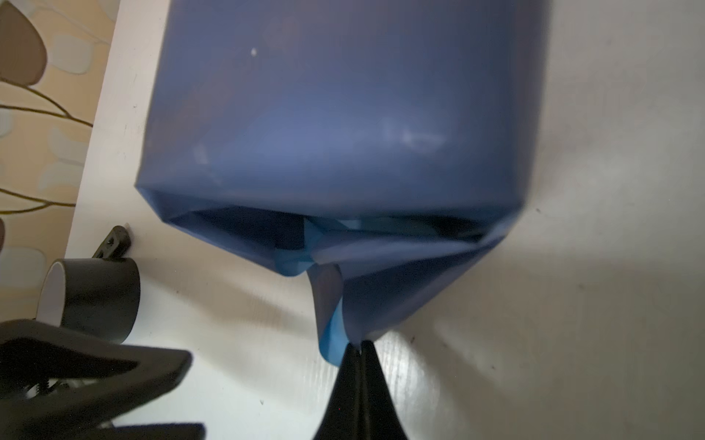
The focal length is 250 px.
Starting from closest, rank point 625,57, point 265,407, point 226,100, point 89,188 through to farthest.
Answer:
point 226,100 → point 625,57 → point 265,407 → point 89,188

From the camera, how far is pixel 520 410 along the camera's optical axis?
3.41 inches

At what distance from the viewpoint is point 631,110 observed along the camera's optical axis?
8.2 centimetres

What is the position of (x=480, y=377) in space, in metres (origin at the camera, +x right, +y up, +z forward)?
(0.046, -0.058, 0.094)

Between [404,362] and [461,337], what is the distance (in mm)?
28

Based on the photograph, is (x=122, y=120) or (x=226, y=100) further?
(x=122, y=120)

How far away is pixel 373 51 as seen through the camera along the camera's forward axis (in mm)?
48

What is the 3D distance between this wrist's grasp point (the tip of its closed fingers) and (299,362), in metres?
0.059

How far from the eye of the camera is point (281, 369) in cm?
14.2

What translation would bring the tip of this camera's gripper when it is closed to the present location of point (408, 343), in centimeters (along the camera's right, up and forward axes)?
(2.3, -0.3, 1.5)

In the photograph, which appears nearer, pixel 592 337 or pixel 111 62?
pixel 592 337

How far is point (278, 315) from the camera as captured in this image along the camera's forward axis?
149mm

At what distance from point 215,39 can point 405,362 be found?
0.422 feet

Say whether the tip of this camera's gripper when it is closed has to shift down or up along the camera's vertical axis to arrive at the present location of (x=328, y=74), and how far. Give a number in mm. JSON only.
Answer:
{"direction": "up", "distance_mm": 77}

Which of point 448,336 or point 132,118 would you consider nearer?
point 448,336

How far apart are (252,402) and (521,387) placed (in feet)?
0.481

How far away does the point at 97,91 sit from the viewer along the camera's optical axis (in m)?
0.458

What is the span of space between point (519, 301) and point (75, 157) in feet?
2.235

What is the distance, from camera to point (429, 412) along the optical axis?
0.101m

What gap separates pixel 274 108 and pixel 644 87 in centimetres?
11.7

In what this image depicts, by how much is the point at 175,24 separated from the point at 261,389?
0.170 m

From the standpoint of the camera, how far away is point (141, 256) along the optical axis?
0.255 meters

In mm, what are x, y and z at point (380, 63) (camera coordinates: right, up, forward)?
(4, 27, 48)

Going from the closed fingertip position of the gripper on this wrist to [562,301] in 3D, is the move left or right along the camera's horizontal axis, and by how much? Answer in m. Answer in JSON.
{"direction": "right", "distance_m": 0.071}

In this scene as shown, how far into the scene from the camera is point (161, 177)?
79mm

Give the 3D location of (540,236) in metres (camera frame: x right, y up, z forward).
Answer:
(0.066, -0.008, 0.090)

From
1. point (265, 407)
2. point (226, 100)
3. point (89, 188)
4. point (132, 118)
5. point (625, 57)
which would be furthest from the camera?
point (89, 188)
